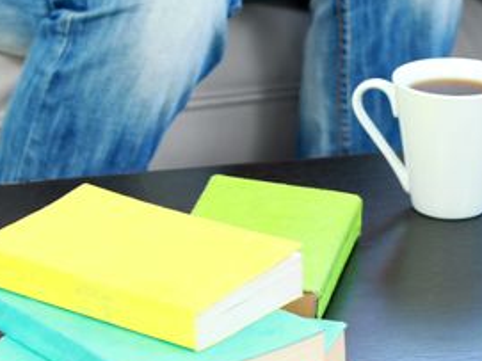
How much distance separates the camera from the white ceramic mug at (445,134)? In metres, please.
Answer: That's 1.50 m.
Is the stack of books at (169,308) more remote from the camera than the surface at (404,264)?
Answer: no
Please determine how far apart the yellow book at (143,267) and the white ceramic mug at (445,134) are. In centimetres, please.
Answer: The distance is about 30 cm.
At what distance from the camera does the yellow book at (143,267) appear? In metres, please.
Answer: 1.28 m or so.
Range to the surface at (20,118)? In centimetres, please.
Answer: The surface at (20,118) sits about 180 cm away.
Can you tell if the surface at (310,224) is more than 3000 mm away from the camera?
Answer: no
